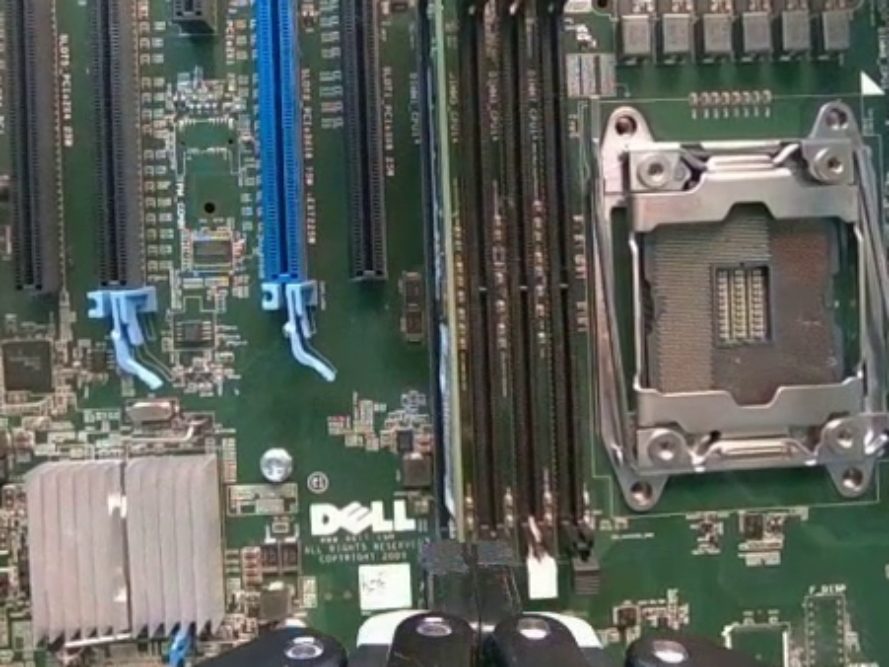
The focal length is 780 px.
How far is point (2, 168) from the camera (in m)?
0.20
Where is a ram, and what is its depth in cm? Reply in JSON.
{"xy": [440, 237], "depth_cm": 19.3}
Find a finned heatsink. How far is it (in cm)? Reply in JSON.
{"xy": [125, 549], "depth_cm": 18.9}
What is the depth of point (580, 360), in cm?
19.9
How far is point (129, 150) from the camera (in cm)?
19.1
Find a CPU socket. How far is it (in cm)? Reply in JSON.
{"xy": [746, 300], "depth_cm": 20.1}
